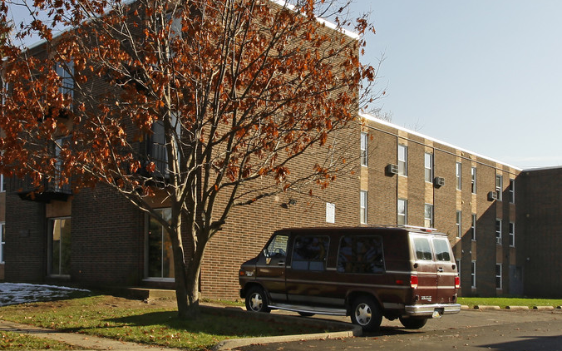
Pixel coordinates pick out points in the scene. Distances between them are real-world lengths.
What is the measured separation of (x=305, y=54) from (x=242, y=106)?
5.42 ft

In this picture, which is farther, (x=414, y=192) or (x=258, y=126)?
(x=414, y=192)

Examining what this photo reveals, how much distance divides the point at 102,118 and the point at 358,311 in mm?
6684

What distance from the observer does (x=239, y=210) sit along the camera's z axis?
23.7 metres

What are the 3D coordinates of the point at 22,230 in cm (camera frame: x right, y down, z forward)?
(-980, 209, 2887)

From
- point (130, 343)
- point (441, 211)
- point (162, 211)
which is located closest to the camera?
point (130, 343)

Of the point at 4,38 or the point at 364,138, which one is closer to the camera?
the point at 4,38

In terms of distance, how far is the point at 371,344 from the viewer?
13969 millimetres

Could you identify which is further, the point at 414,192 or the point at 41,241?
the point at 414,192

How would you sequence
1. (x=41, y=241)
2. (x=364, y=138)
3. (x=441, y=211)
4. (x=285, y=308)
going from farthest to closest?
1. (x=441, y=211)
2. (x=364, y=138)
3. (x=41, y=241)
4. (x=285, y=308)

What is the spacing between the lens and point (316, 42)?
14.7 m

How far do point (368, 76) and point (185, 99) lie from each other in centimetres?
367

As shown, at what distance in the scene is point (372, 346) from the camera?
13686 millimetres

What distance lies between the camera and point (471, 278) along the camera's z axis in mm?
42381

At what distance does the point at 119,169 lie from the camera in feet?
46.8

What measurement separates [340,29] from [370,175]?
1966cm

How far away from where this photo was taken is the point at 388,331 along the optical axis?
16.7 meters

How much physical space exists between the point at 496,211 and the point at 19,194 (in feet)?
97.8

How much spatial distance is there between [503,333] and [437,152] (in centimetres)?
2422

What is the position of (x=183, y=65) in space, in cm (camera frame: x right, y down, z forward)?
(-186, -209, 1438)

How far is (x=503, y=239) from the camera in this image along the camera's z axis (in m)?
46.6

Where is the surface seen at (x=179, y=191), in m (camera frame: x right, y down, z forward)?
(-2.07, 0.33, 15.53)

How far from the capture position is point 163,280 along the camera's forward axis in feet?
76.1
